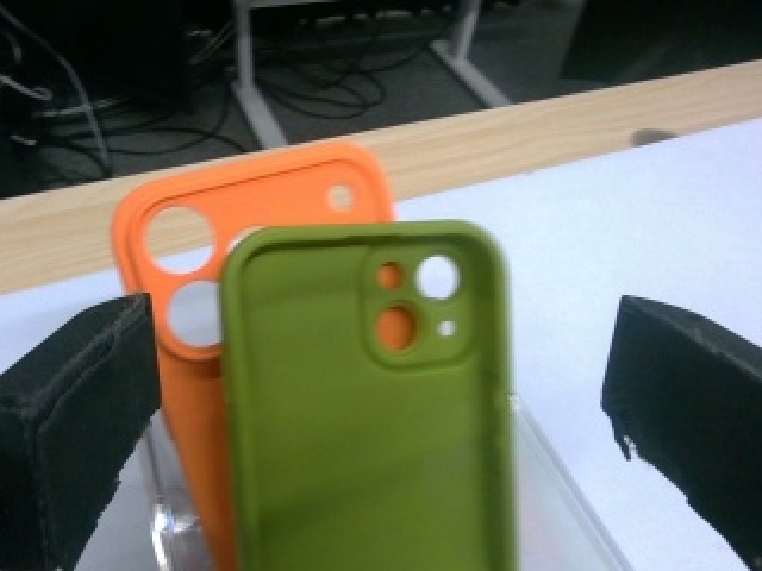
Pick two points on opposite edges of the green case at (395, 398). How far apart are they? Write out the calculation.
True size ≈ 7.4 cm
Endpoints: (230, 405), (509, 394)
Size in pixels = √((509 - 230)² + (405 - 394)²) = 279 px
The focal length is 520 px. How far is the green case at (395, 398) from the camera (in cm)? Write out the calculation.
Distance from the camera = focal length × true size / size in pixels = 520 × 7.4 / 279 = 13.8 cm
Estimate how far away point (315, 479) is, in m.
0.133
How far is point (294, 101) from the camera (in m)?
1.573
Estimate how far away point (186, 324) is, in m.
0.239
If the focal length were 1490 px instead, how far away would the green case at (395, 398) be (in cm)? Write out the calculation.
Distance from the camera = focal length × true size / size in pixels = 1490 × 7.4 / 279 = 39.5 cm
